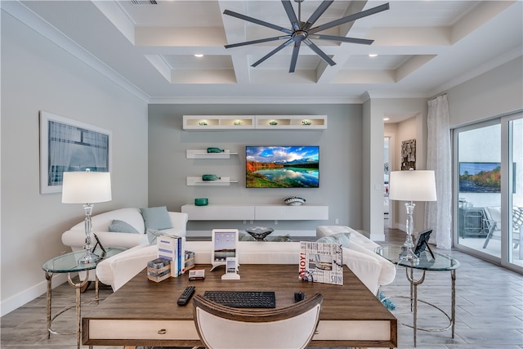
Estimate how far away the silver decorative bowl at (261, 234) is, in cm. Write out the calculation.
Opposite edges: (245, 231), (274, 231)
Physical size: about 21.8 cm
Size in pixels = 274 - 245 = 29 px
Focal length: about 250 px
Depth = focal length * physical size / size in pixels = 250 * 21.8 / 29 = 187.9 cm
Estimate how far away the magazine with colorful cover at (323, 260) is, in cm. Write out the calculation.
Opposite edges: (298, 263), (342, 263)
Physical size: about 24.9 cm
Size in pixels = 342 - 298 = 44 px
Depth = focal length * physical size / size in pixels = 250 * 24.9 / 44 = 141.5 cm
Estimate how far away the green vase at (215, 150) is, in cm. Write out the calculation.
Opposite edges: (206, 150), (224, 149)
Physical size: about 36.3 cm
Size in pixels = sqrt((224 - 206)^2 + (150 - 149)^2) = 18 px
Depth = focal length * physical size / size in pixels = 250 * 36.3 / 18 = 504.2 cm
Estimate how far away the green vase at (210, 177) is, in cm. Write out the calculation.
Opposite edges: (201, 177), (220, 177)
Physical size: about 39.2 cm
Size in pixels = 220 - 201 = 19 px
Depth = focal length * physical size / size in pixels = 250 * 39.2 / 19 = 515.8 cm
